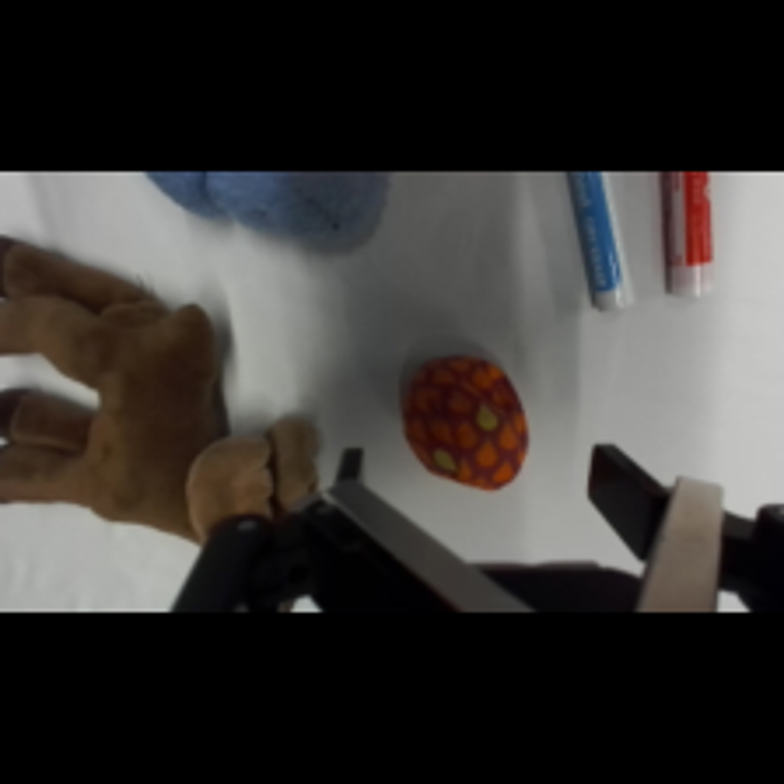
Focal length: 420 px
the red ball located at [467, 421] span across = 6.2 cm.
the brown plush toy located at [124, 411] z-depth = 18.9 cm.
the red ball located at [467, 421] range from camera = 19.9 cm.
